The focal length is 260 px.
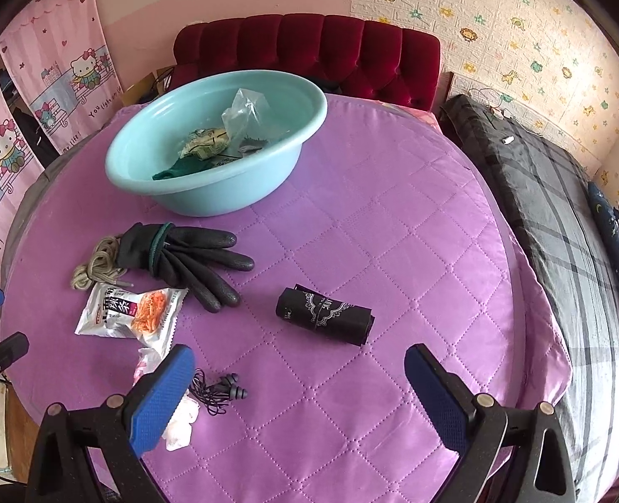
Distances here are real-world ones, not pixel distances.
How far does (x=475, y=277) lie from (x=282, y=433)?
24.7 cm

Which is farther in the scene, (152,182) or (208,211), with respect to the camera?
(208,211)

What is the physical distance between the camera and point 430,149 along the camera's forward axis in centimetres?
35.1

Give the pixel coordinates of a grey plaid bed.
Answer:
(576, 242)

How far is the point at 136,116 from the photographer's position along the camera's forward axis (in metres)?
0.265

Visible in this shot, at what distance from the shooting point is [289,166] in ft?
0.906

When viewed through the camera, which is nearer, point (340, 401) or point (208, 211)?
point (340, 401)

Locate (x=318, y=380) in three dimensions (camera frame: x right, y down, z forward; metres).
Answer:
(0.008, 0.106, 0.191)

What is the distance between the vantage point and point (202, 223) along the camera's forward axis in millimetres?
282

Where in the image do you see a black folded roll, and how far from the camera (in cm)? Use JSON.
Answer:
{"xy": [327, 316], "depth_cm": 19.5}

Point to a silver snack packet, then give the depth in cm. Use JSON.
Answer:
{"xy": [132, 312], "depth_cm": 20.1}

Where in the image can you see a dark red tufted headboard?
[315, 50]

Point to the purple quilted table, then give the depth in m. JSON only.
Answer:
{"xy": [389, 233], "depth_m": 0.266}

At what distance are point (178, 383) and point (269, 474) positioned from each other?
0.479 ft

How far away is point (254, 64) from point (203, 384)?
48.08 inches

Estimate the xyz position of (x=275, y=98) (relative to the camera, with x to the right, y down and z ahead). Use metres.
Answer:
(-0.047, -0.223, 0.321)

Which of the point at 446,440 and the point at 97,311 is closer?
the point at 446,440

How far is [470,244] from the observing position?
0.259m

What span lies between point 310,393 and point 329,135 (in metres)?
0.347

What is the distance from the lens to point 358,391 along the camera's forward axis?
185 mm

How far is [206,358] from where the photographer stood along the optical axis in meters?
0.202

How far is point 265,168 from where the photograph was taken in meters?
0.233

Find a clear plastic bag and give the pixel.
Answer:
(244, 113)
